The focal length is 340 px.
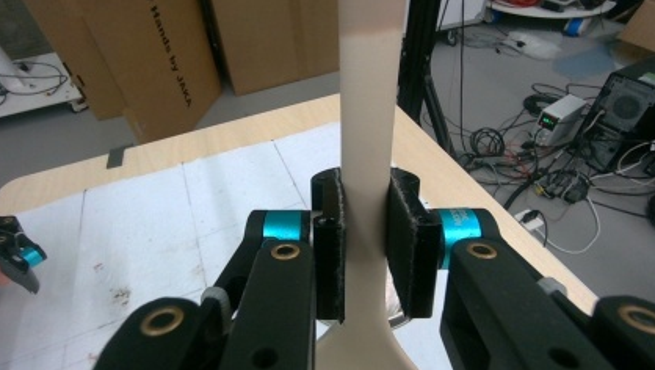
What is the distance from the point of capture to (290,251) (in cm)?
6.9

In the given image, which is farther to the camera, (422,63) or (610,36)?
(610,36)

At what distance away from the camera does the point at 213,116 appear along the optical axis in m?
1.661

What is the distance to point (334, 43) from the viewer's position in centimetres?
183.3

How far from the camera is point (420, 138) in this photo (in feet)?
1.687

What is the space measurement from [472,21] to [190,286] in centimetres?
256.8

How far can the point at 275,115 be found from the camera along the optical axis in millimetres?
569

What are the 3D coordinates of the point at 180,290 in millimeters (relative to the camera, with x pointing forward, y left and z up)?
(334, 144, -104)

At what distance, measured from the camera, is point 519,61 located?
201.9 cm

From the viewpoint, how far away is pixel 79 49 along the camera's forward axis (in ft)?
4.662

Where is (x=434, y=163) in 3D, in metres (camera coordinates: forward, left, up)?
(0.472, -0.149, 0.029)

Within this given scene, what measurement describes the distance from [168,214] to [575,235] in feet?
4.223

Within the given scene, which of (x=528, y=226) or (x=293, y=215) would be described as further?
(x=528, y=226)

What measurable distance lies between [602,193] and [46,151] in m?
2.306

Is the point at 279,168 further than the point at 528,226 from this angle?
No

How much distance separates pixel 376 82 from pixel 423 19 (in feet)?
4.002

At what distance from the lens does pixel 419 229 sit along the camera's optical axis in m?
0.075

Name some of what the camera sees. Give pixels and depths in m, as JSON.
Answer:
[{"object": "handle", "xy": [370, 154], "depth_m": 0.090}]
